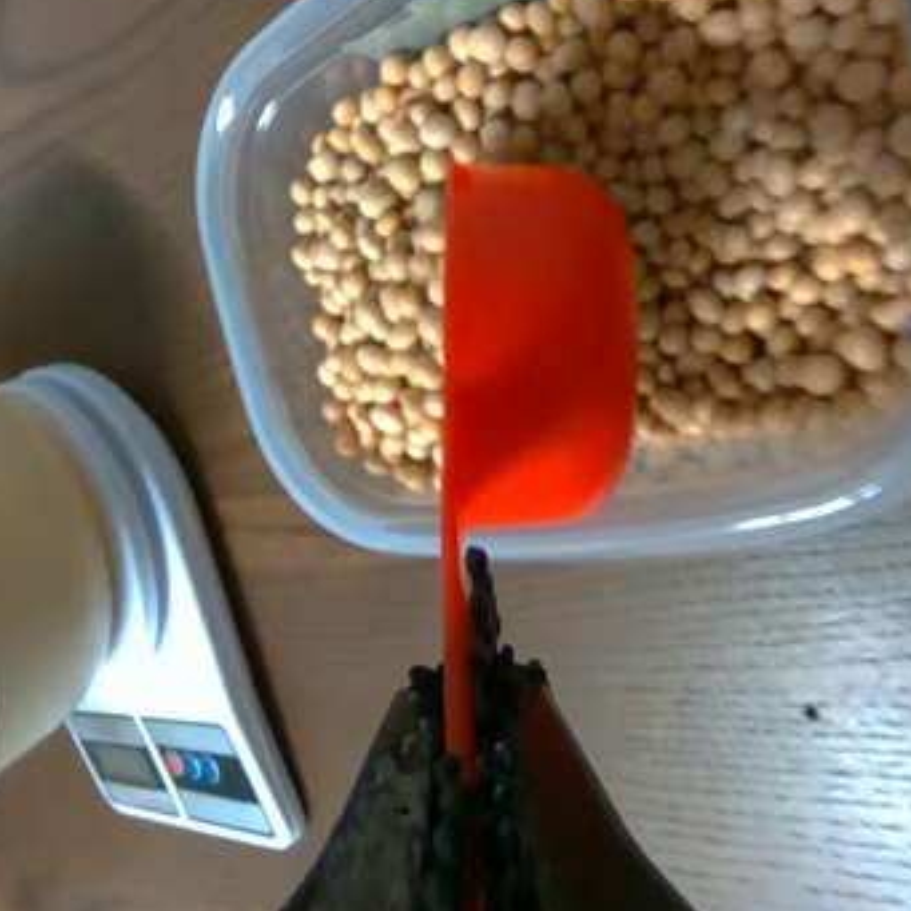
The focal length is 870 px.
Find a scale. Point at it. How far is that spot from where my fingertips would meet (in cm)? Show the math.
Where the fingertips would meet: pixel (444, 754), depth ≈ 9.5 cm
Scale: pixel (166, 722), depth ≈ 37.8 cm
Forward = object depth - fingertip depth = 37.8 - 9.5 = 28.3 cm
Right of the fingertips ≈ -12.2 cm
Down from the fingertips ≈ 9.1 cm
Distance = √(forward² + right² + down²) = √(28.3² + (-12.2)² + 9.1²) = 32.1 cm
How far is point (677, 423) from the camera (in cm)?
17.8
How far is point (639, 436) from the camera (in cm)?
18.2
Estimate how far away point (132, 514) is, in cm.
33.3
